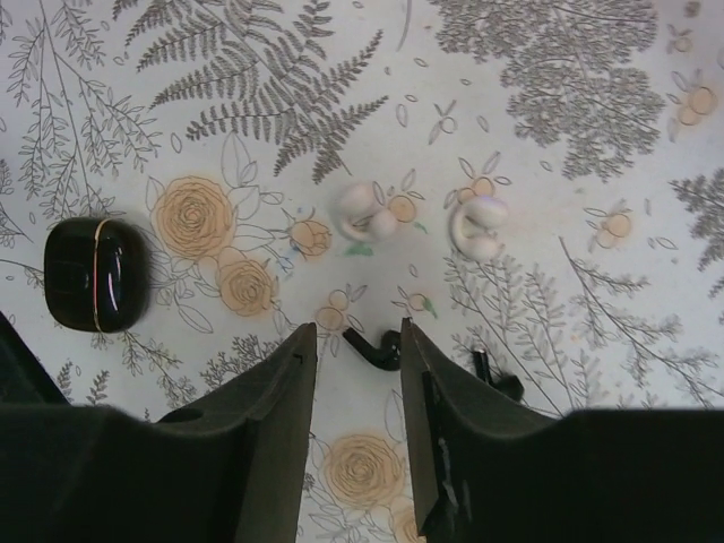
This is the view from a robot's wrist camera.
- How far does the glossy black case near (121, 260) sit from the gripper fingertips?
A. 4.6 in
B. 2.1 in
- A
